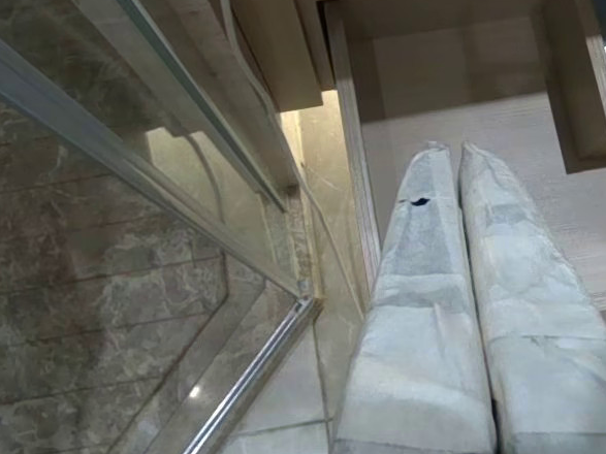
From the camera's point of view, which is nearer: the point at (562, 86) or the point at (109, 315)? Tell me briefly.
The point at (562, 86) is closer to the camera.
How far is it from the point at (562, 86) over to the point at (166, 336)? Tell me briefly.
0.612 m
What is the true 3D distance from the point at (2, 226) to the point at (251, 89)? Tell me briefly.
I'd say 0.538 m.
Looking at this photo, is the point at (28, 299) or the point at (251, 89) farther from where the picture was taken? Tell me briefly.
My answer is the point at (28, 299).
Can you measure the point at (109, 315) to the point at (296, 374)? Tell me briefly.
Roughly 0.267 m.
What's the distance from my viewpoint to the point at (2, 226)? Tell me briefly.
About 1.002 m from the camera.
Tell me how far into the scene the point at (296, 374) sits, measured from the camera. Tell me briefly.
The depth is 0.940 m.
